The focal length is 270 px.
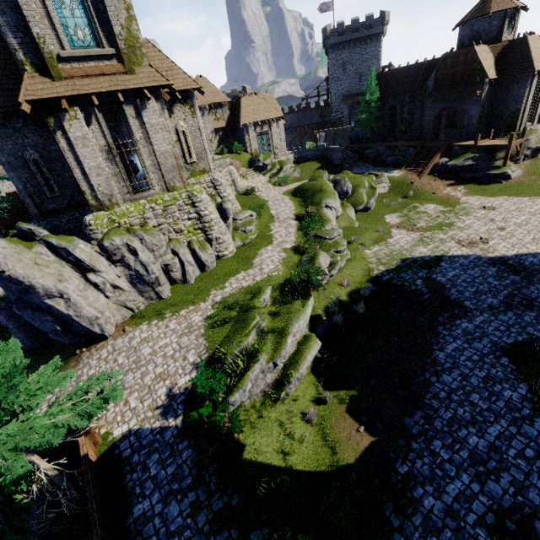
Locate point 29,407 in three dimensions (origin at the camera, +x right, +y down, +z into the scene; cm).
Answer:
(-697, 399, 781)

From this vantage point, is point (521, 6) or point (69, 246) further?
point (521, 6)

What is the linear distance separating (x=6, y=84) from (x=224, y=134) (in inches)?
1076

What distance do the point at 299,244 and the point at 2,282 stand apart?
16.4 m

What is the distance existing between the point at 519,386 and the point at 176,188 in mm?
20053

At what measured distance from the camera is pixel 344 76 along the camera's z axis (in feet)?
178

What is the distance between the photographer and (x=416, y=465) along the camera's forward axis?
9.20 metres

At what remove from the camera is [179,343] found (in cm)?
1309

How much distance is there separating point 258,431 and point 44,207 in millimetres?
17902

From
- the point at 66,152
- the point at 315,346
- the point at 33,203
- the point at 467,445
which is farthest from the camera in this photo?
the point at 33,203

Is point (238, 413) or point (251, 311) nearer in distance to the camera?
point (238, 413)

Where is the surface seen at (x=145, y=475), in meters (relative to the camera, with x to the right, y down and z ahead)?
(-4.30, 7.10, 9.34)

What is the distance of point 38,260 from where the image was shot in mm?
13430

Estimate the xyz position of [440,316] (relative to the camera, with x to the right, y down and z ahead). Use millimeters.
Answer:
(9293, 2560, 14758)

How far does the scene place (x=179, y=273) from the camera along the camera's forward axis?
679 inches

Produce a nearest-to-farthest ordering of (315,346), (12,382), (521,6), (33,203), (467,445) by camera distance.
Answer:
(12,382) → (467,445) → (315,346) → (33,203) → (521,6)

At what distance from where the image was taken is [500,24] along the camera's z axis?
28891mm

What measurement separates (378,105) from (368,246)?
32.1 m

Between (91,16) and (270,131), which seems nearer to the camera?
(91,16)

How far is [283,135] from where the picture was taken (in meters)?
44.2

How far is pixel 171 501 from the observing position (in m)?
8.75

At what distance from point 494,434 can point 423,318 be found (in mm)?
6178

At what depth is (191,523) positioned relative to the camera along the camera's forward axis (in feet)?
27.3
